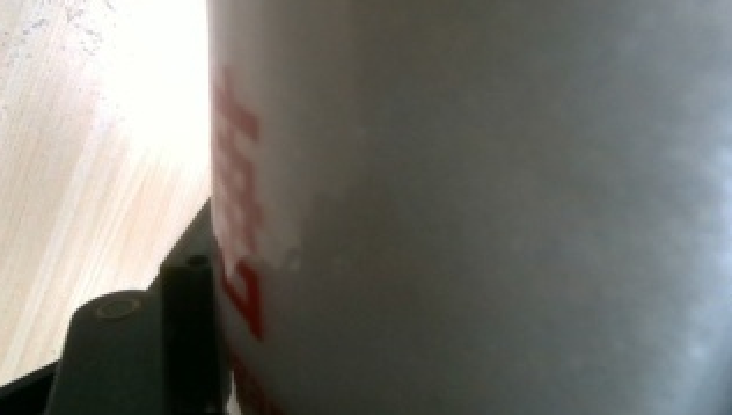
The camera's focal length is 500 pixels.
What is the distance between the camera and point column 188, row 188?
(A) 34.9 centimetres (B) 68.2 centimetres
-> A
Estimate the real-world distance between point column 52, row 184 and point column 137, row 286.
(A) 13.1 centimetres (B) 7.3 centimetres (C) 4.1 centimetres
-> A
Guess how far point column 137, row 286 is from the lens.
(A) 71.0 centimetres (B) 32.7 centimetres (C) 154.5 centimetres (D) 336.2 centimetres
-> B
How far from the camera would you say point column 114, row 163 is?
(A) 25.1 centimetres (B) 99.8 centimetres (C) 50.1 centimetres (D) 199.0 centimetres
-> A
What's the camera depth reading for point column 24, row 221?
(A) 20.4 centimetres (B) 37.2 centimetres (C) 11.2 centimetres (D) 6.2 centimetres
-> A
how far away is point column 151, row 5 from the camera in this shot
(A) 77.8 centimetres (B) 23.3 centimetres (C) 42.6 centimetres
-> B
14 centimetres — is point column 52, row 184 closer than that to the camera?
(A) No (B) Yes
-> A
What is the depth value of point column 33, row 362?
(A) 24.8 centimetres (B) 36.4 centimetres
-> A
